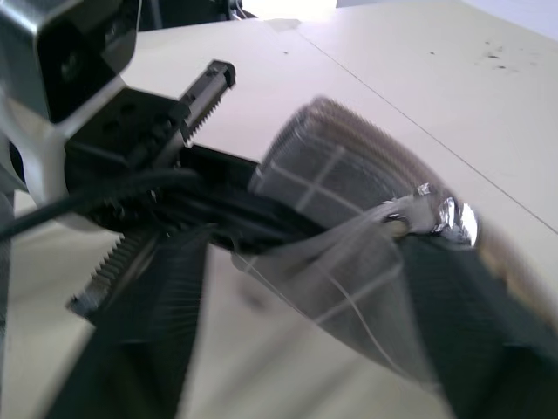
Query: Is distance camera to the point at (289, 212) smaller than 20 cm?
Result: yes
Query: Is distance camera to the point at (326, 47) smaller than 120 cm?
Result: yes
Query: Is distance camera to the point at (189, 221) smaller than 30 cm?
Result: yes
Query: Is distance camera to the point at (185, 355) smaller than 5.3 cm?
Result: no
Query: Is distance camera to the point at (147, 197) smaller than 23 cm?
Result: yes
